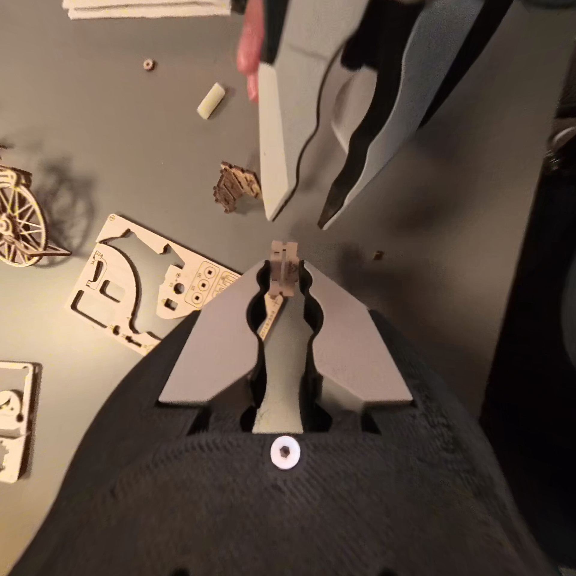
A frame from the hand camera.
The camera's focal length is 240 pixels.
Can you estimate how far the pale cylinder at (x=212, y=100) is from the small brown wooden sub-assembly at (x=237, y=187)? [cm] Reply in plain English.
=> The estimated distance from the pale cylinder at (x=212, y=100) to the small brown wooden sub-assembly at (x=237, y=187) is 8 cm.
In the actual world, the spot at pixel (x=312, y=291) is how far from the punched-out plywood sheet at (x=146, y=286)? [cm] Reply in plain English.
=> distance from the spot at pixel (x=312, y=291) to the punched-out plywood sheet at (x=146, y=286) is roughly 16 cm
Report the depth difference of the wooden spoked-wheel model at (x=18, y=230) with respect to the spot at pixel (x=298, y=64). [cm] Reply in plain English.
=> From the camera, the wooden spoked-wheel model at (x=18, y=230) is more distant than the spot at pixel (x=298, y=64) by 11 cm.
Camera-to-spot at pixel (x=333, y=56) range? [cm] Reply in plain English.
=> The picture puts the spot at pixel (x=333, y=56) at a depth of 9 cm.
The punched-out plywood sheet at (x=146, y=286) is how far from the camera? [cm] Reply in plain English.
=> The depth of the punched-out plywood sheet at (x=146, y=286) is 20 cm.
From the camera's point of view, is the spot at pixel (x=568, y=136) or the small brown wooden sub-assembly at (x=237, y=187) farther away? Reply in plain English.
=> Of the small brown wooden sub-assembly at (x=237, y=187) and the spot at pixel (x=568, y=136), the one farther from the camera is the spot at pixel (x=568, y=136).
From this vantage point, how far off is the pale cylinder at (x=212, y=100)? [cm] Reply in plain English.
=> Seen from the camera, the pale cylinder at (x=212, y=100) lies at a depth of 20 cm.
